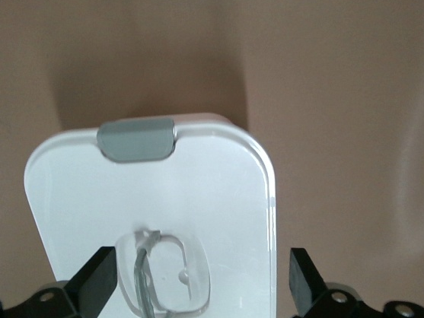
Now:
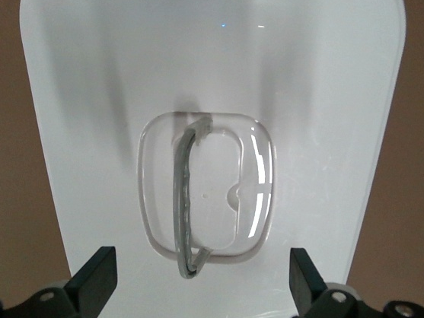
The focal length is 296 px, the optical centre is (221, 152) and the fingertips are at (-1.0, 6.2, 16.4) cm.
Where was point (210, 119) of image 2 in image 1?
[158, 233]
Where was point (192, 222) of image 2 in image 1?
[157, 295]
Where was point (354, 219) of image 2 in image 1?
[267, 283]
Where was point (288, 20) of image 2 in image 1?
[195, 177]
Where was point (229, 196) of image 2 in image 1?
[180, 277]
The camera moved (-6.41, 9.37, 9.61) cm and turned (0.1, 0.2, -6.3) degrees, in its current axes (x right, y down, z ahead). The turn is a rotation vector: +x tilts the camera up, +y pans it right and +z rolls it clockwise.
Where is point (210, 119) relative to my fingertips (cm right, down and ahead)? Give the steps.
In image 1: (158, 233)
Lens distortion: small
With the camera's turn undone = (158, 233) rotated by (-0.1, -0.2, 6.3) degrees = (148, 226)
Shift in y = 226 − 119 = 107 px
Pixels from centre = 226 − 152 = 74 px
Depth = (focal length × move down − pixels from centre × move ahead) ÷ shift = (296 × 9.37 − 74 × 9.61) ÷ 107 = (2773.52 − 711.14) ÷ 107 = 2062.38 ÷ 107 = 19.3 cm
Right of the camera = (x − centre x) × depth ÷ focal length = (210 − 221) × 19.3 ÷ 296 = -0.7 cm
Down from the camera = (y − centre y) × depth ÷ focal length = (119 − 152) × 19.3 ÷ 296 = -2.2 cm
From the fingertips = (right, down, depth) − fingertips = (-0.7, -2.2, 19.3) − (-1.0, 6.2, 16.4) = (0.3, -8.4, 2.9) cm
Would the fingertips close on that exact spot? no
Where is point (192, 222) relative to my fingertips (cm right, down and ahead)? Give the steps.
In image 1: (157, 295)
Lens distortion: small
With the camera's turn undone = (157, 295) rotated by (-0.1, -0.2, 6.3) degrees = (141, 288)
Shift in y = 288 − 222 = 66 px
Pixels from centre = 288 − 152 = 136 px
Depth = (focal length × move down − pixels from centre × move ahead) ÷ shift = (296 × 9.37 − 136 × 9.61) ÷ 66 = (2773.52 − 1306.96) ÷ 66 = 1466.56 ÷ 66 = 22.2 cm
Right of the camera = (x − centre x) × depth ÷ focal length = (192 − 221) × 22.2 ÷ 296 = -2.2 cm
Down from the camera = (y − centre y) × depth ÷ focal length = (222 − 152) × 22.2 ÷ 296 = 5.2 cm
From the fingertips = (right, down, depth) − fingertips = (-2.2, 5.2, 22.2) − (-1.0, 6.2, 16.4) = (-1.2, -1.0, 5.8) cm
Would the fingertips close on that exact spot? no
